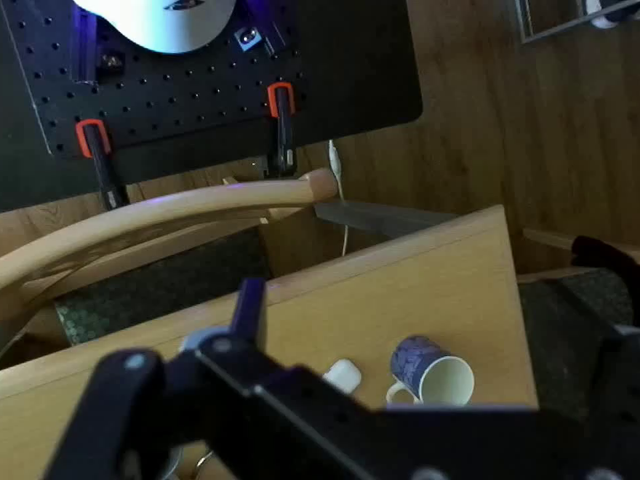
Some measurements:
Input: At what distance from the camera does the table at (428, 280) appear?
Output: Around 698 mm.
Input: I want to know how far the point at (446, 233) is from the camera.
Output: Around 698 mm.
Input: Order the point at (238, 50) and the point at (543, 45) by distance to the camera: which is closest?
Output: The point at (238, 50).
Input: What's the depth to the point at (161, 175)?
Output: Around 571 mm.
